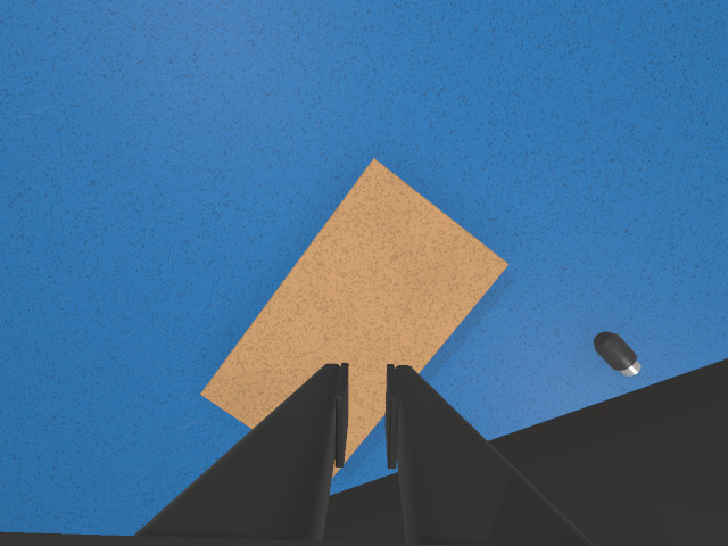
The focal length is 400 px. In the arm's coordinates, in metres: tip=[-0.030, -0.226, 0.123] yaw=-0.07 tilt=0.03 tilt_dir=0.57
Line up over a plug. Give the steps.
Plug: at (617, 353)
Spot straight below the gripper: (364, 266)
Offset right in the picture ≈ 0.221 m
Offset up in the picture ≈ -0.075 m
Picture right, in the arm's axes = (cos(yaw), sin(yaw)) = (cos(-0.07), sin(-0.07)) = (0.998, -0.070)
Picture up, in the arm's axes = (-sin(yaw), cos(yaw)) = (0.070, 0.998)
Move = offset right × picture right + offset up × picture up = 0.221 × (0.998, -0.070) + (-0.075) × (0.070, 0.998) = (0.215, -0.090) m
New position = tip + move = (-0.030, -0.226) + (0.215, -0.090) = (0.185, -0.316) m
Length of the move = √(0.215² + (-0.090)²) = 0.233 m
Lined up before the move (within 0.02 m)? 0.233 ≥ 0.02, so no
